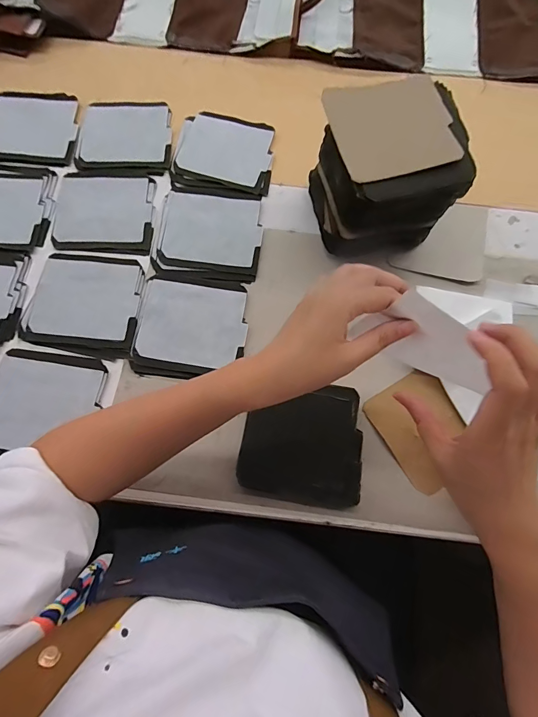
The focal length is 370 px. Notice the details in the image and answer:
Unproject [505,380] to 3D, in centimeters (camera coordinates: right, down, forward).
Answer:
(14.6, 1.3, 22.8)

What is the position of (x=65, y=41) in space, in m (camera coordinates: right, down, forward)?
(-0.332, -0.517, 0.602)

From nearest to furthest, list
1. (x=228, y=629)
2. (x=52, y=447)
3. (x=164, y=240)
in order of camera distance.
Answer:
(x=228, y=629) → (x=52, y=447) → (x=164, y=240)

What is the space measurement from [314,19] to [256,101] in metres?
0.181

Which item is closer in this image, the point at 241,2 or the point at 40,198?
the point at 40,198

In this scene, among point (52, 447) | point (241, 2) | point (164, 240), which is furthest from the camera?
point (241, 2)

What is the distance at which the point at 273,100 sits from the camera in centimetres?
58.0

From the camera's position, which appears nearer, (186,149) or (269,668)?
(269,668)

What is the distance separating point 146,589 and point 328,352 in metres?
0.209

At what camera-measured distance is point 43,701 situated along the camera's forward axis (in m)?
0.177

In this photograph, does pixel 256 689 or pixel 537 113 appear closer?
pixel 256 689

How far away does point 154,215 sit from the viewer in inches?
20.63

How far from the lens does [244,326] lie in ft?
1.541

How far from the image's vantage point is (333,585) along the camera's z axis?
13.76 inches

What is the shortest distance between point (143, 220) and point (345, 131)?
0.958 ft

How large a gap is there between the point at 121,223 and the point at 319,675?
536 mm

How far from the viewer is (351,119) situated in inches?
15.48

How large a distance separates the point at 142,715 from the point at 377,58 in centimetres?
81.4

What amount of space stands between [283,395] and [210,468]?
19.5cm

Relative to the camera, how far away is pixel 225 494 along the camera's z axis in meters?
0.431

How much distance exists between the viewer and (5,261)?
0.490 meters

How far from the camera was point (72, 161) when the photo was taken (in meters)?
0.546

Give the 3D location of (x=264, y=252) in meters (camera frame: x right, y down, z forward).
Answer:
(-0.007, -0.146, 0.507)
